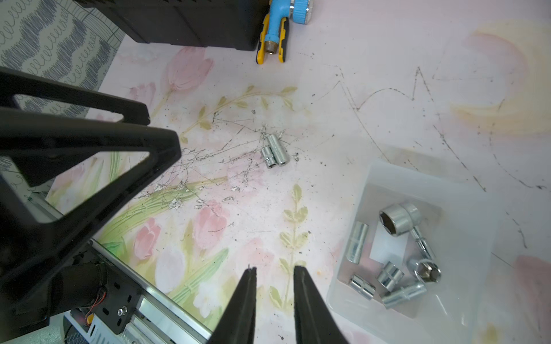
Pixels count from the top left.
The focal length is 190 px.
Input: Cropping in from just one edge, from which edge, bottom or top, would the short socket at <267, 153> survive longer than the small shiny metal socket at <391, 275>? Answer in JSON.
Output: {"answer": "bottom"}
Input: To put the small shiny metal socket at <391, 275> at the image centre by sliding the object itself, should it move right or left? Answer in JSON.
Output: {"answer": "left"}
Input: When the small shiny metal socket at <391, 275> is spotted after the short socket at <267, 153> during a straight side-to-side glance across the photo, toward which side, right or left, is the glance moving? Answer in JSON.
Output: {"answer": "right"}
